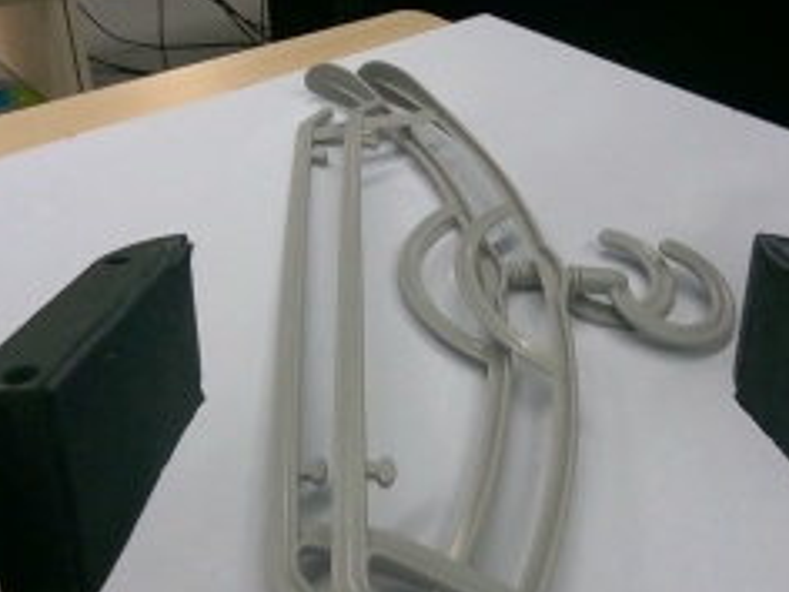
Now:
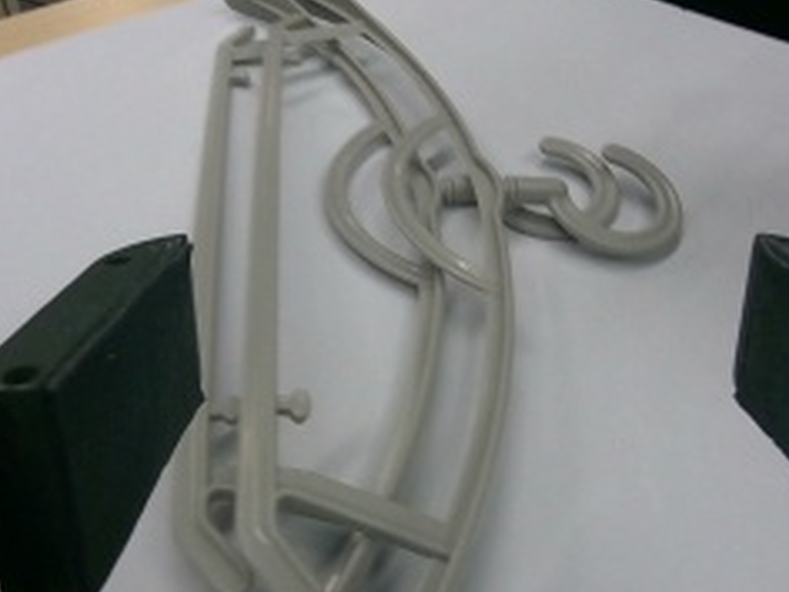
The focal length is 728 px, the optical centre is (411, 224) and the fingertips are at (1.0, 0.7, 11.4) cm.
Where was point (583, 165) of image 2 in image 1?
[641, 258]
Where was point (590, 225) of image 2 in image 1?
[647, 316]
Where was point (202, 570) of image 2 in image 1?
out of view
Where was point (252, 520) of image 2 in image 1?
[346, 575]
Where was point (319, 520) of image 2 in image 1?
[400, 580]
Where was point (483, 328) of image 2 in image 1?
[549, 408]
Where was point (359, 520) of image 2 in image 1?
[441, 582]
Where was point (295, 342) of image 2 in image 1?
[378, 411]
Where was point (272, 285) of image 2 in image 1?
[353, 356]
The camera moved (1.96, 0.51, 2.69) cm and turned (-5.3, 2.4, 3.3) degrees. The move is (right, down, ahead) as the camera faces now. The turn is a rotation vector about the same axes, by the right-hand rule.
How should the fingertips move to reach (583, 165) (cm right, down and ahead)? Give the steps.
Same point in image 1: (641, 258)
Lens distortion: small
Without the rotation = (641, 258) rotated by (5.3, -2.4, -3.3) degrees = (608, 178)
Parallax in x = 608 - 583 = 25 px
Pixels from centre = 608 - 411 = 197 px
Depth = (focal length · move right - pixels from centre · move ahead) / parallax = (728 · 1.96 - 197 · 2.69) / 25 = (1426.88 - 529.93) / 25 = 896.95 / 25 = 35.9 cm
Right of the camera = (x - centre x) · depth / focal length = (583 - 411) · 35.9 / 728 = 8.5 cm
Down from the camera = (y - centre y) · depth / focal length = (165 - 224) · 35.9 / 728 = -2.9 cm
Offset = (right, down, depth) - fingertips = (8.5, -2.9, 35.9) - (1.0, 0.7, 11.4) = (7.5, -3.6, 24.5) cm
If I closed now, would that point be between the fingertips? no
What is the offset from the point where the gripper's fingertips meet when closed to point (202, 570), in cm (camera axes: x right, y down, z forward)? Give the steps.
Same point in image 1: out of view, so can't triangulate
Depth by eye ≈ 19.6 cm
Right of the camera = (x - centre x) · depth / focal length = (202 - 411) · 19.6 / 728 = -5.6 cm
Down from the camera = (y - centre y) · depth / focal length = (570 - 224) · 19.6 / 728 = 9.3 cm
Offset = (right, down, depth) - fingertips = (-5.6, 9.3, 19.6) - (1.0, 0.7, 11.4) = (-6.6, 8.6, 8.2) cm
If I closed now, would that point be between the fingertips? no
